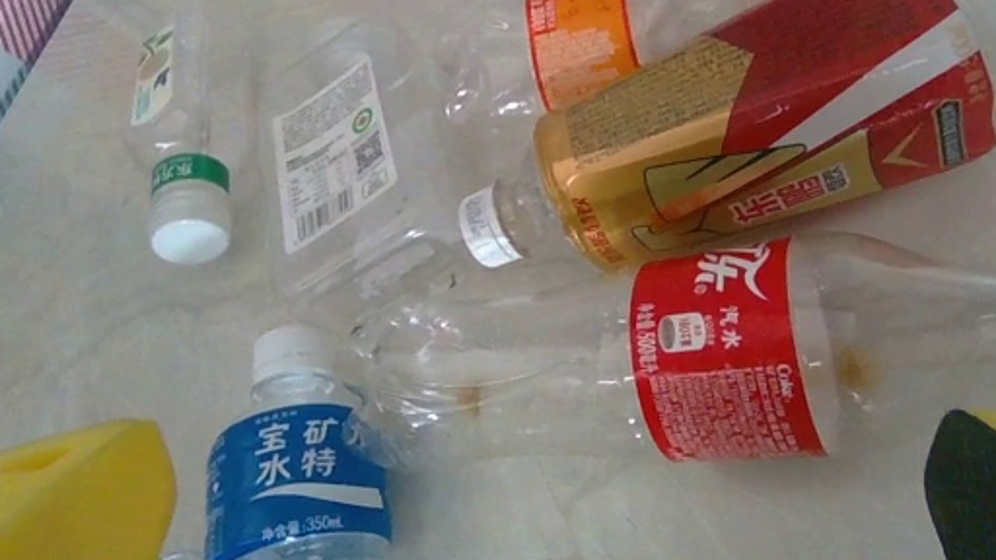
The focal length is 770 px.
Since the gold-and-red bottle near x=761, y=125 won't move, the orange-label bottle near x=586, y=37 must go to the right in the image to meet it.
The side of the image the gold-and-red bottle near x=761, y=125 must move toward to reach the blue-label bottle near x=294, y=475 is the left.
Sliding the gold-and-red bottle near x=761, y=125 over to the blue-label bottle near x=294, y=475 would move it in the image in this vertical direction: down.
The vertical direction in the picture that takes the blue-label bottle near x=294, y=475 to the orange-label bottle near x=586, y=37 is up.
